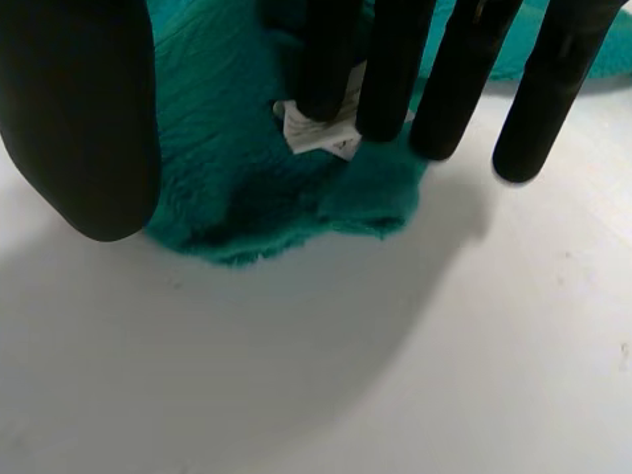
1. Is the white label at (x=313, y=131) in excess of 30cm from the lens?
Nope
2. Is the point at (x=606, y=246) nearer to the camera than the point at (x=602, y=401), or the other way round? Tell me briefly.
Going with the point at (x=602, y=401).
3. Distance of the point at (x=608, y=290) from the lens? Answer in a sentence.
It's 17.3cm away.
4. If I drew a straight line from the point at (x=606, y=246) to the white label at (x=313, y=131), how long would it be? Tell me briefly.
About 12.2cm, straight-line.
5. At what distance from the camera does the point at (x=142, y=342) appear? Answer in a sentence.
I'd say 11.4cm.
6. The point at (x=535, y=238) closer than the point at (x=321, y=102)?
Nope
